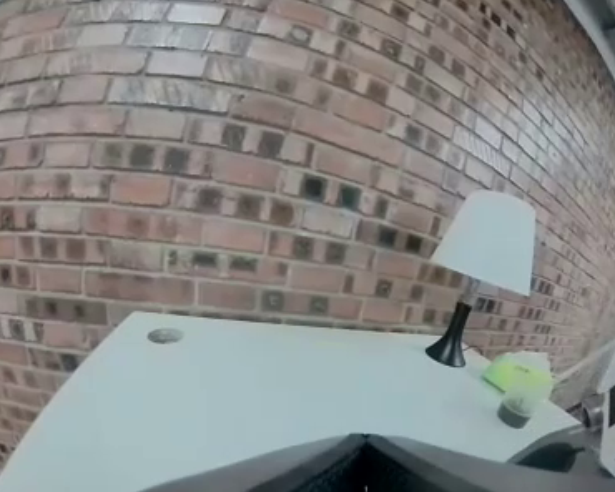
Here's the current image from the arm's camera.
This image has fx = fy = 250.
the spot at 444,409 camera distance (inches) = 10.8
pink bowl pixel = pink bowl not found
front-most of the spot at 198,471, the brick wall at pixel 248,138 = spot at 198,471
